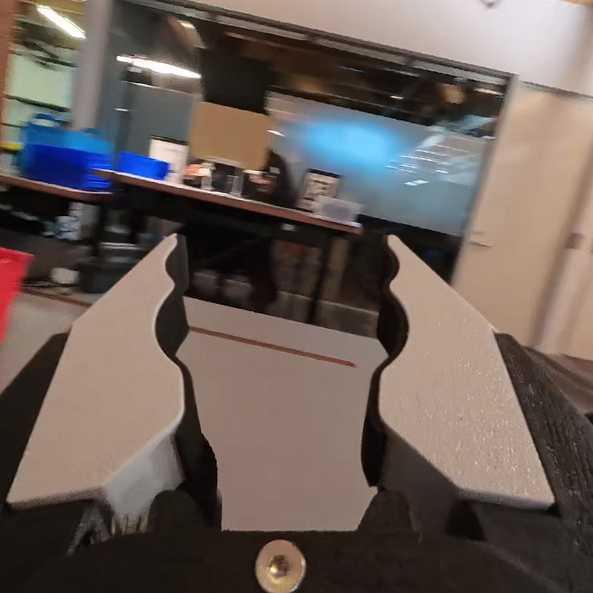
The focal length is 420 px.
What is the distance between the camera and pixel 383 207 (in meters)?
4.081

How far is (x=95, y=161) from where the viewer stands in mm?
1989

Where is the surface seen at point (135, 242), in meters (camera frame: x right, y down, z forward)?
(-0.876, -0.299, 2.238)

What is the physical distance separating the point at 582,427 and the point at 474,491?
0.025m

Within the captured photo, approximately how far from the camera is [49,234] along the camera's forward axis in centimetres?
255.6

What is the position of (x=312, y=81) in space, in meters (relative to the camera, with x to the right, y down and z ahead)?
(0.139, -2.015, 3.843)

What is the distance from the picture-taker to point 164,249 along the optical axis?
0.394ft

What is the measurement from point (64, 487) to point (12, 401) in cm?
2.3

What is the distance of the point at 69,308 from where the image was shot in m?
0.609

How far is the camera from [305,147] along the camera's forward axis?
12.970 feet

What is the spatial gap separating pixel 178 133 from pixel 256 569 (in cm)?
426.8

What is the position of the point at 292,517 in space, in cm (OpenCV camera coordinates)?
(-0.4, 16.1, 32.1)

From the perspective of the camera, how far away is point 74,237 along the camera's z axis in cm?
253.5

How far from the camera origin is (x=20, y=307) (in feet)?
1.886

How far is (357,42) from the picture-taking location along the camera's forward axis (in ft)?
12.129

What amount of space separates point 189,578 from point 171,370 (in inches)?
1.52
